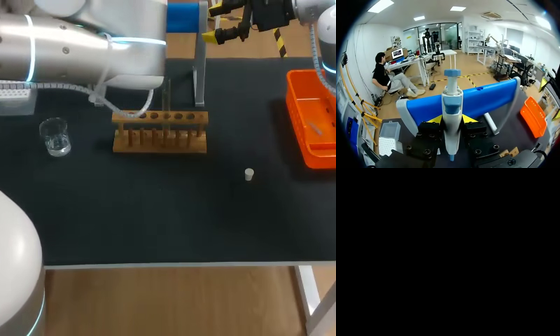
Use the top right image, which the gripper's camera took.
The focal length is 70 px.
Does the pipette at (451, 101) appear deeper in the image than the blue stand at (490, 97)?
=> No
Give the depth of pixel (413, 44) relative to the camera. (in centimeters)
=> 416.1 cm
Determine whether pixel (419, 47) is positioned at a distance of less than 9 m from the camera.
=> Yes
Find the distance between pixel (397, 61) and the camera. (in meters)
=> 1.309 m
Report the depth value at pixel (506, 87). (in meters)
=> 0.141 m
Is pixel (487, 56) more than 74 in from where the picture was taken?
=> Yes
